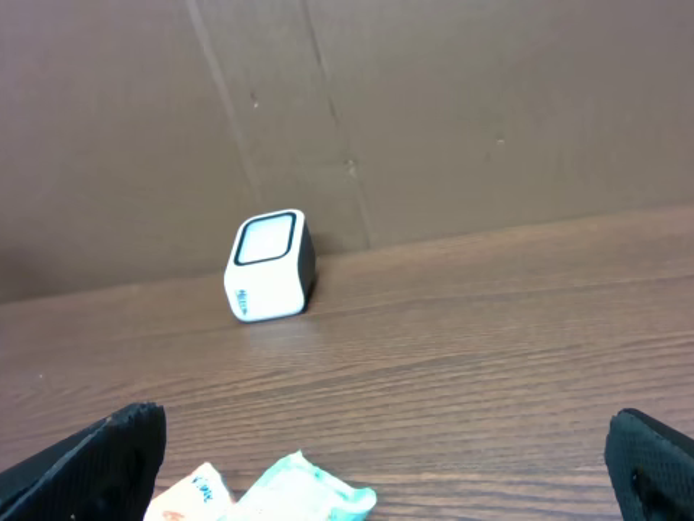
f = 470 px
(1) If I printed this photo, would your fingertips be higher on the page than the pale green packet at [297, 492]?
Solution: Yes.
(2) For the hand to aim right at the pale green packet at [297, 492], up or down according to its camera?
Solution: Shift down, then it points at the pale green packet at [297, 492].
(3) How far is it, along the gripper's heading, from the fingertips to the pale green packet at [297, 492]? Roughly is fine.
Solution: Something like 12 centimetres.
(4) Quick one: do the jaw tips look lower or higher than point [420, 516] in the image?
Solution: The jaw tips are higher in the image.
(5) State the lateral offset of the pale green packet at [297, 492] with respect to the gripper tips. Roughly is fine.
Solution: 5 centimetres to the left, approximately.
